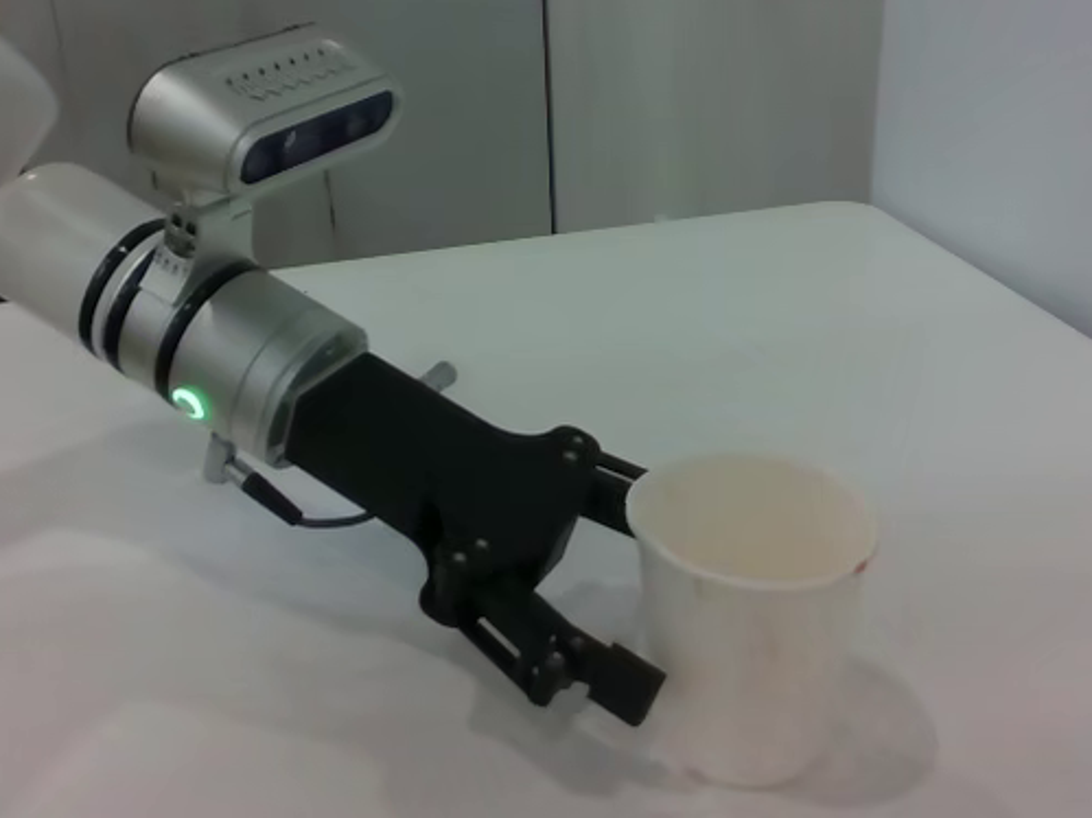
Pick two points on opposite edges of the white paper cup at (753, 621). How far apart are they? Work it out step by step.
True span: about 6.7 cm
Endpoints: (646, 621), (852, 621)
Apparent span = 852 - 646 = 206 px
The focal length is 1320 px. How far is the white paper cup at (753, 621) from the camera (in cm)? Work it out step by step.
Distance = focal length * true span / apparent span = 1320 * 6.7 / 206 = 42.9 cm
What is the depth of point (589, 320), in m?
0.812
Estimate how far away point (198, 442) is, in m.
0.686
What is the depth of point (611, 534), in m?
0.595
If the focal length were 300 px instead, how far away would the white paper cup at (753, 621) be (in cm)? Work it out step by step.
Distance = focal length * true span / apparent span = 300 * 6.7 / 206 = 9.8 cm
